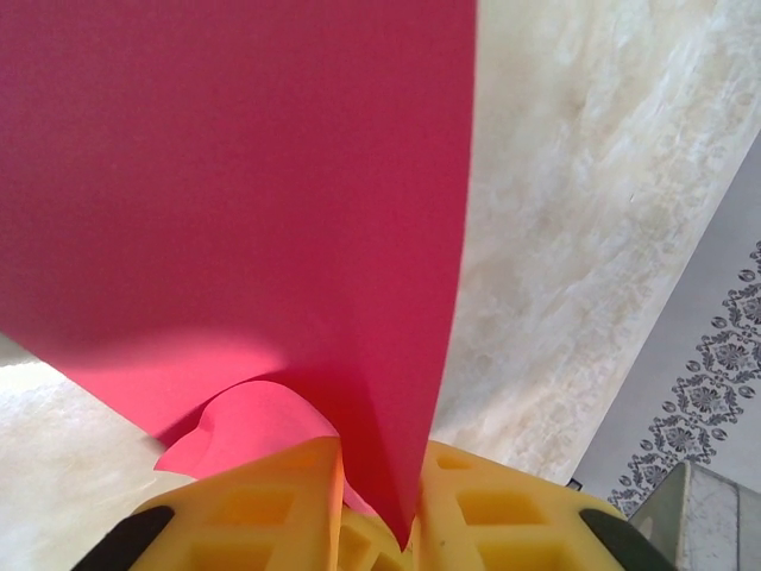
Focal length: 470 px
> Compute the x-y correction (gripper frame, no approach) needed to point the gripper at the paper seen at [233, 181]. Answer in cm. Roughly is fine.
3 cm to the left and 5 cm up
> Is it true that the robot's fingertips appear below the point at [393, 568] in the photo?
No
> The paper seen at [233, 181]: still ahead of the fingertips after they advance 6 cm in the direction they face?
No
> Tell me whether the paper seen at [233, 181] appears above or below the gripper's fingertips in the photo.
Above
